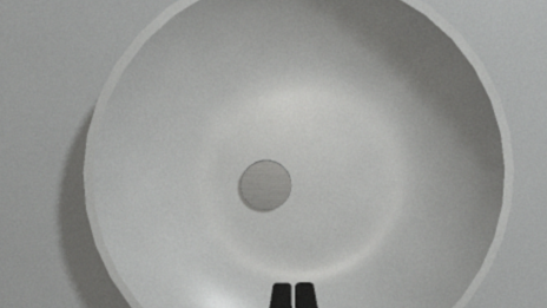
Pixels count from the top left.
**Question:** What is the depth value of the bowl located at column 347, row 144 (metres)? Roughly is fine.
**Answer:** 0.16 m.

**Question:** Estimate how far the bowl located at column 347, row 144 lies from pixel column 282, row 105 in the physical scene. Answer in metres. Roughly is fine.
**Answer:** 0.03 m.

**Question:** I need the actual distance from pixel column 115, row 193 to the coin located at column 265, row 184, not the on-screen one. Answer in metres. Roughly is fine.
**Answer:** 0.05 m.

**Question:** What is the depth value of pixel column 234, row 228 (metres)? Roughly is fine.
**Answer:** 0.17 m.

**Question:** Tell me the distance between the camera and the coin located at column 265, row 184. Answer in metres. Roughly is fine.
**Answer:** 0.16 m.

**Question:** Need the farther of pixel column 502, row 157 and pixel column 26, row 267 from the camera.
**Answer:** Pixel column 26, row 267.

